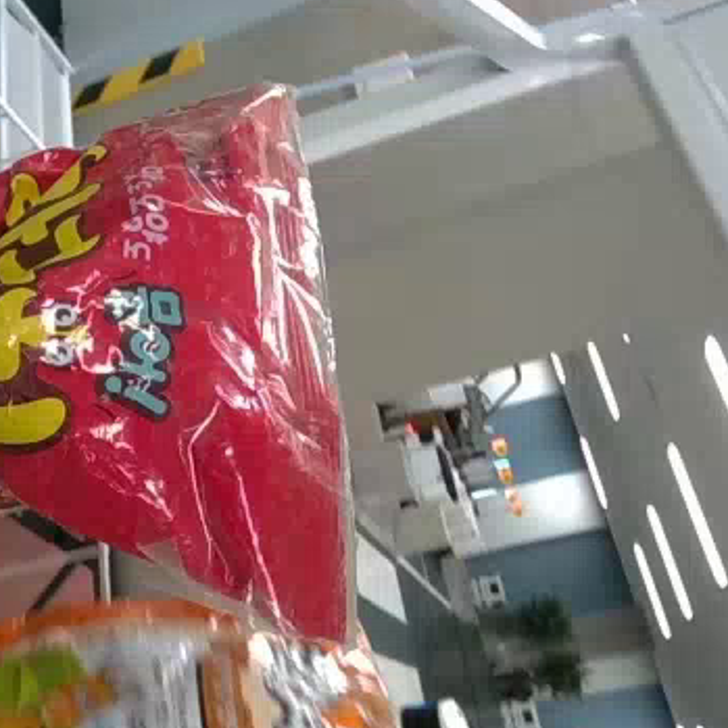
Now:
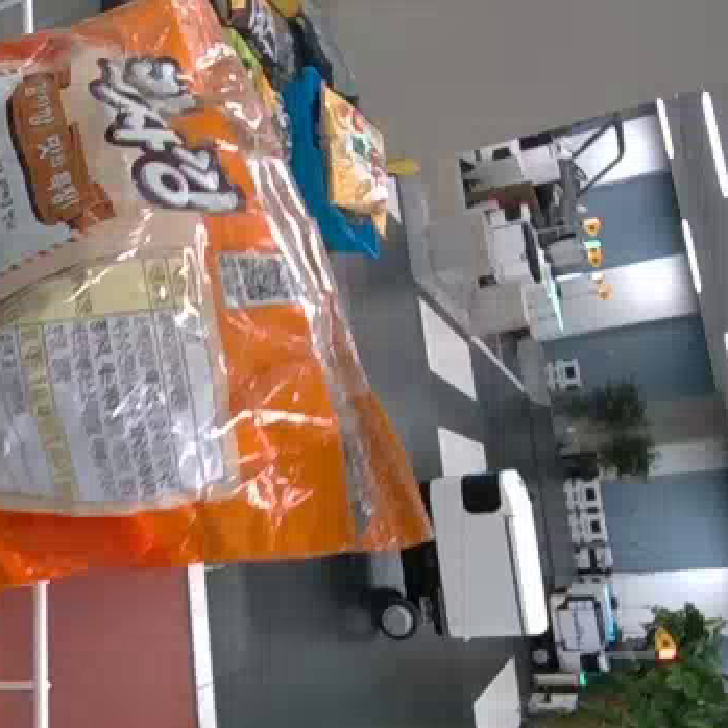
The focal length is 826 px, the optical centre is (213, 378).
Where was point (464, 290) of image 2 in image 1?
[387, 514]
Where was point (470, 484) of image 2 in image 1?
[410, 718]
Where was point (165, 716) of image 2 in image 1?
out of view
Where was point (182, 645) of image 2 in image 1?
out of view
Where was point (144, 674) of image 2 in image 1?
out of view
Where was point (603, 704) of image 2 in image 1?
out of view
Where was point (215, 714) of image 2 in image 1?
out of view
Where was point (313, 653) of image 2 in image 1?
out of view
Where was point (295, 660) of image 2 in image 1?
out of view
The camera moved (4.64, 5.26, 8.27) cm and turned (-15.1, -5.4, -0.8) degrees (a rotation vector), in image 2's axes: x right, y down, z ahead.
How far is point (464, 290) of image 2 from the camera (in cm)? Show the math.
Same point in image 1: (387, 514)
Lens distortion: small
With the camera's turn undone = (387, 514) rotated by (15.1, 5.4, 0.8) degrees = (468, 298)
Parallax in y = 298 - 290 = 8 px, too small to triangulate
Estimated depth ≈ 677.7 cm
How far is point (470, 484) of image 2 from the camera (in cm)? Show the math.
Same point in image 1: (410, 718)
Lens distortion: small
With the camera's turn undone = (410, 718) rotated by (15.1, 5.4, 0.8) degrees = (475, 492)
Parallax in y = 492 - 484 = 8 px, too small to triangulate
Estimated depth ≈ 363.5 cm
